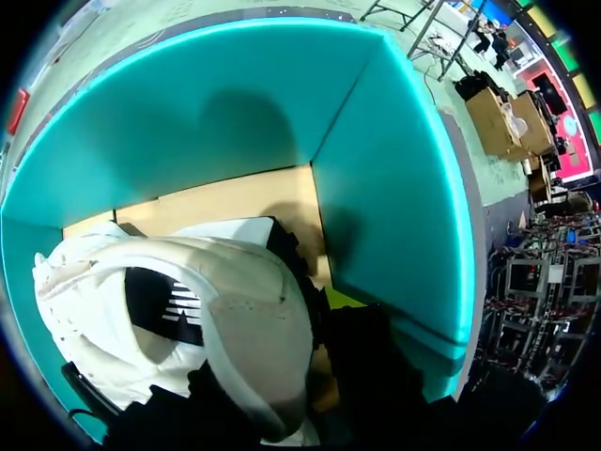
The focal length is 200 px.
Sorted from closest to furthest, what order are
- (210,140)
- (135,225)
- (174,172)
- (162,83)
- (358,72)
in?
(162,83) → (358,72) → (210,140) → (174,172) → (135,225)

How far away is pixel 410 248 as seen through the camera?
6.2 centimetres

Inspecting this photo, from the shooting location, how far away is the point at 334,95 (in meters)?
0.08

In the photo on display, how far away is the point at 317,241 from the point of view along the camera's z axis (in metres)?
0.17

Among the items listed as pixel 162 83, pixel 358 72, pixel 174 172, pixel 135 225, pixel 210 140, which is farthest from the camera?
pixel 135 225

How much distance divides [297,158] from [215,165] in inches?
2.47

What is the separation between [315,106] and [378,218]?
61mm

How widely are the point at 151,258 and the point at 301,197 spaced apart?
0.13m

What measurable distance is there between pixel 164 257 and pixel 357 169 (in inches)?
3.70

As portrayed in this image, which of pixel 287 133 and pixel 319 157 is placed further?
pixel 319 157

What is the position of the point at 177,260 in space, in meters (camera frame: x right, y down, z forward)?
(-0.049, 0.017, 0.063)

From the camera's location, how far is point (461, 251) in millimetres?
41

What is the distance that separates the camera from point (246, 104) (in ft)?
0.24

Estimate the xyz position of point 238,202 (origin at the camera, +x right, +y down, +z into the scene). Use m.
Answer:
(-0.055, -0.012, 0.161)

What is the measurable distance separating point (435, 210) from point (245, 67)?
0.08 meters

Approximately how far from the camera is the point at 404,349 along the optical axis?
0.202 feet

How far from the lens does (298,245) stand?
16.7cm

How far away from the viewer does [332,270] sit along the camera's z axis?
16.3 centimetres

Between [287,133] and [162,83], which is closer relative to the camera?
[162,83]

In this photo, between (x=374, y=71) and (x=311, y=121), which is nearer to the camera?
(x=374, y=71)

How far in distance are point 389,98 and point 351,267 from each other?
98 mm

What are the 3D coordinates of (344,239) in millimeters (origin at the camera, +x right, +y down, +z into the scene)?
(25, 15, 127)

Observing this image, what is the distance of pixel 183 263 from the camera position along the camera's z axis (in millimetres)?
63
